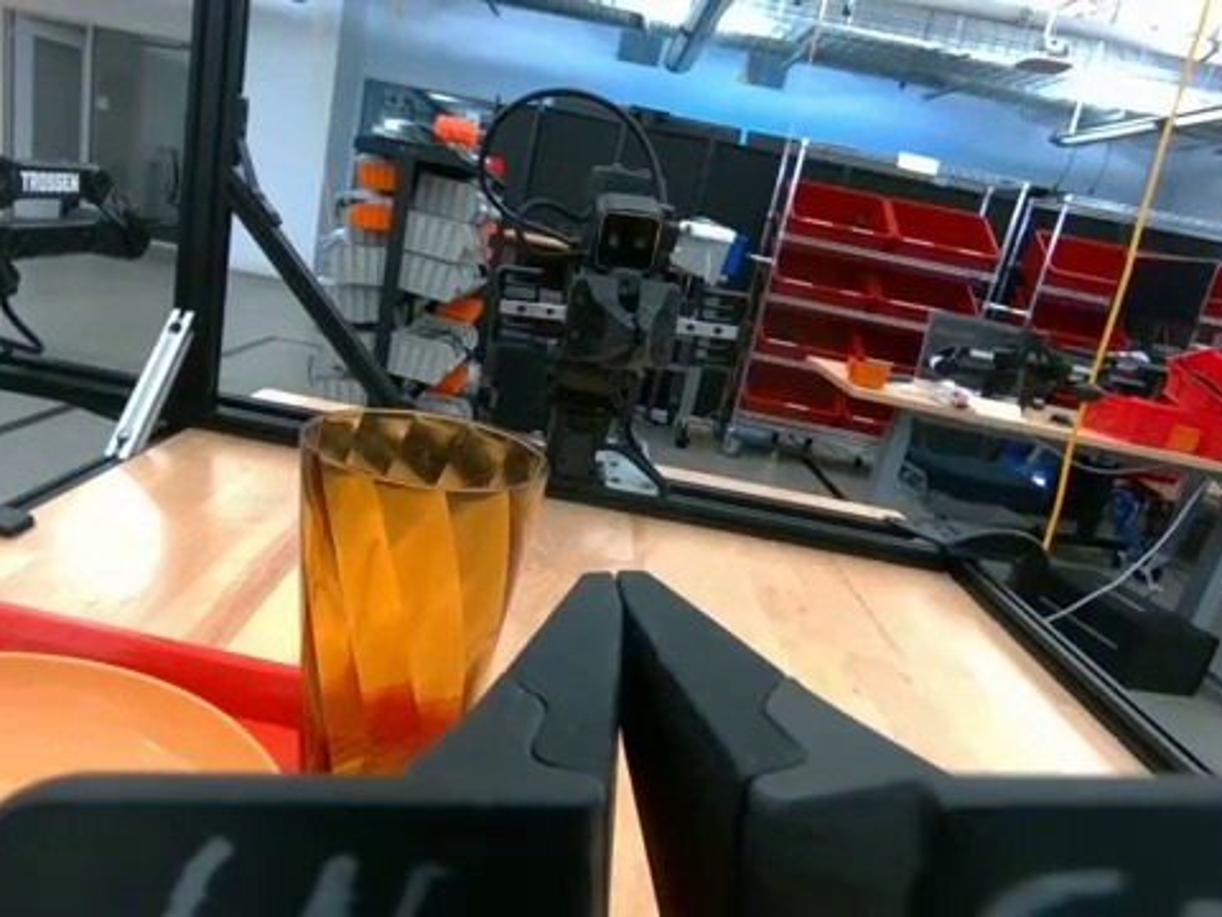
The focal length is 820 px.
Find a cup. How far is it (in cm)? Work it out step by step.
Pixel: (400, 543)
Edge pixels: (304, 592), (510, 592)
Apparent size = 510 − 304 = 206 px
Actual size ≈ 7.2 cm
Distance = focal length × actual size / apparent size = 820 × 7.2 / 206 = 28.7 cm
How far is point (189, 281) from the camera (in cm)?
70.4
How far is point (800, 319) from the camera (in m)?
4.037
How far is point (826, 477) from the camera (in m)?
3.994
